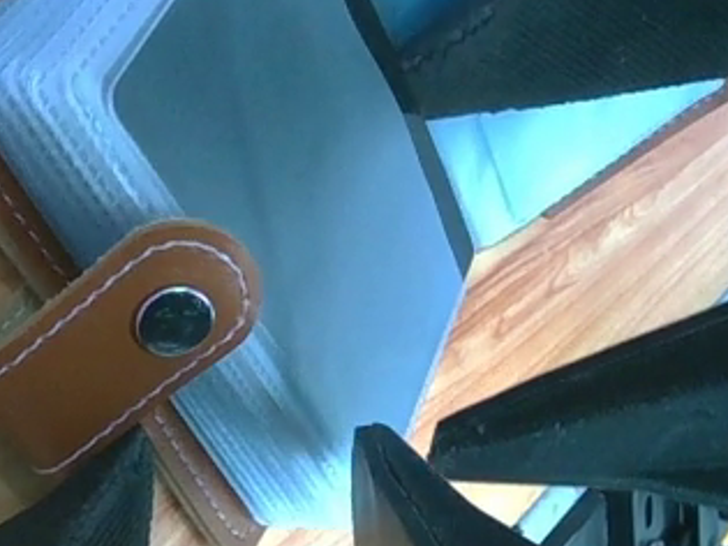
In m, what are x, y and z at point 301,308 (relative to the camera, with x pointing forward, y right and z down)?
(0.143, -0.009, 0.005)

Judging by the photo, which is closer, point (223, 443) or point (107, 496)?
point (107, 496)

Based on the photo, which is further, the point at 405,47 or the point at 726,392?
the point at 405,47

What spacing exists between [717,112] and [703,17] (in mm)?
198

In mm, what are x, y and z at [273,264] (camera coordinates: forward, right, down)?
(138, -13, -1)

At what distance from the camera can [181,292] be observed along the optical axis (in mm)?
120

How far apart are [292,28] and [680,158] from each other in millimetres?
219

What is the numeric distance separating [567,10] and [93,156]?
82 mm

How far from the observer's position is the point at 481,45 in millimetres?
162

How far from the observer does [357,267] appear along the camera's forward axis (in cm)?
15.4

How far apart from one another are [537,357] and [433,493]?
0.15 meters

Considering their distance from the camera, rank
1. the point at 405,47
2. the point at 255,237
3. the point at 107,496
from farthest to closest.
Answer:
the point at 405,47, the point at 255,237, the point at 107,496

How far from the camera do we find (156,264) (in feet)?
0.39

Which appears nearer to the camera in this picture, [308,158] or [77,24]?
[77,24]

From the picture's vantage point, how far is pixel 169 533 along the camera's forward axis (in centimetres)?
15.7

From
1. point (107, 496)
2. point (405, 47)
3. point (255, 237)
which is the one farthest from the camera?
point (405, 47)

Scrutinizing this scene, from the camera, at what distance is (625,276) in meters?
0.30

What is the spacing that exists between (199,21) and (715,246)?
28.3cm

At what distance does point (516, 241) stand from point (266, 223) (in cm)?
11.8

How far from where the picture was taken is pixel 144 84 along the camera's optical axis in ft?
0.39

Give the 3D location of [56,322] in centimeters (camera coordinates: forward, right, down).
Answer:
(11.6, -3.7, 0.6)

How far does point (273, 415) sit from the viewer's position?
14.1cm

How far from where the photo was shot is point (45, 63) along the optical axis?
0.358 feet
